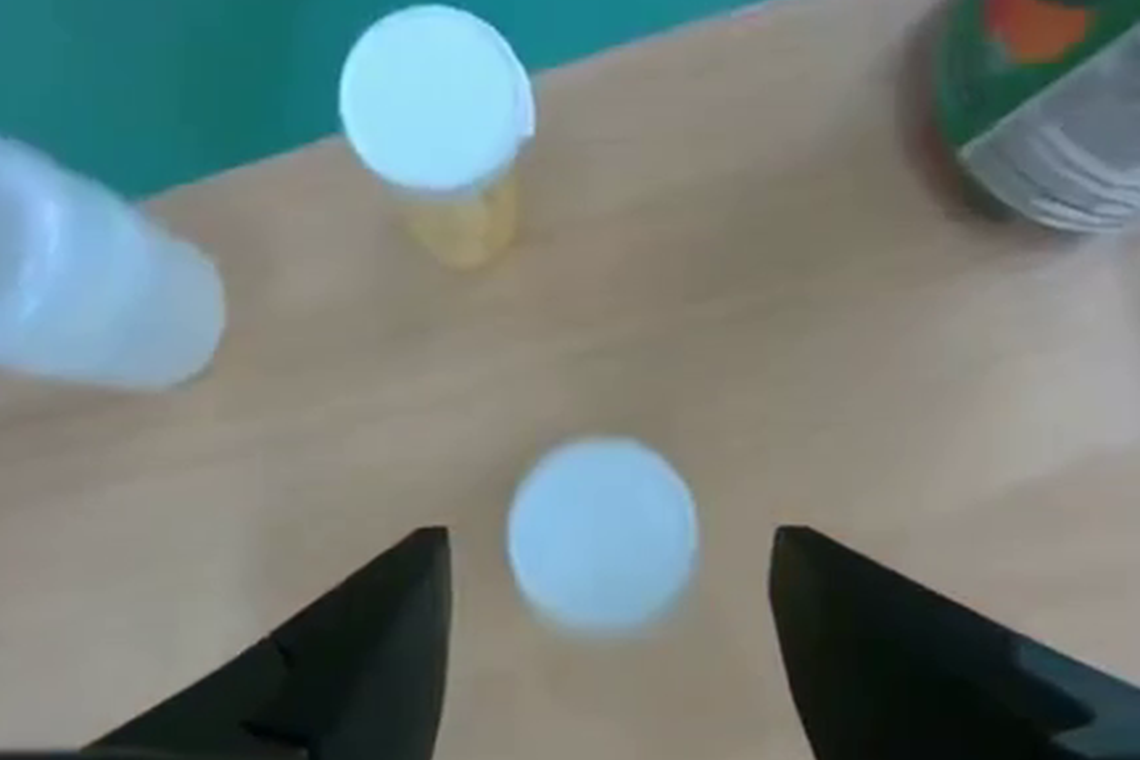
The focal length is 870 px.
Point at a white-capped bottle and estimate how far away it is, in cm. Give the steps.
Pixel: (600, 531)
Edge pixels: (507, 537), (697, 537)
Span in pixels = 697 − 507 = 190 px
Real span ≈ 2.5 cm
Depth = focal length × real span / span in pixels = 870 × 2.5 / 190 = 11.4 cm
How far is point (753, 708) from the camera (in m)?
0.18
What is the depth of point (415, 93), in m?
0.12
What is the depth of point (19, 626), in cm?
17.4
